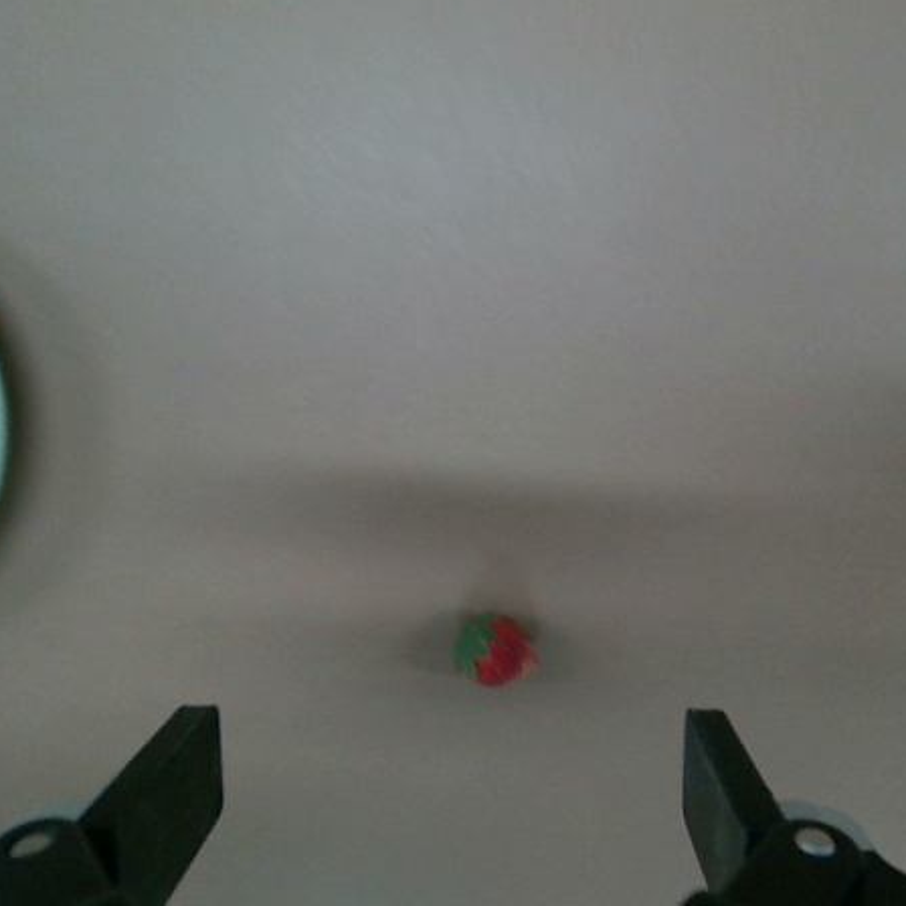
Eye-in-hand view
Question: Could you tell me the width of the berry (cm)? Leave out the unit.
Answer: 3.4

Question: Distance of the berry from the lens (cm)? Leave out the unit.
Answer: 33.1

